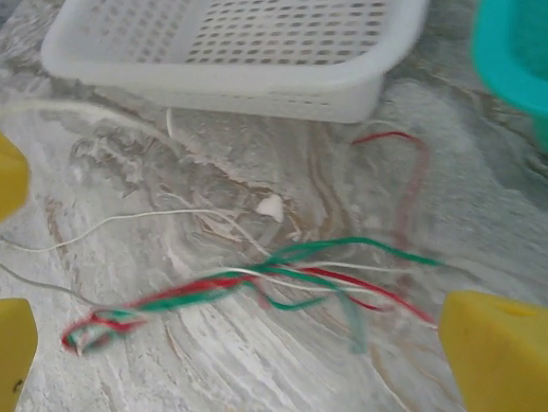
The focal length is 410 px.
Horizontal move in the image needed to bring the white basket at (279, 10) to the teal basket at (522, 43): right.
toward the white basket at (279, 10), the camera-relative depth direction for the teal basket at (522, 43): farther
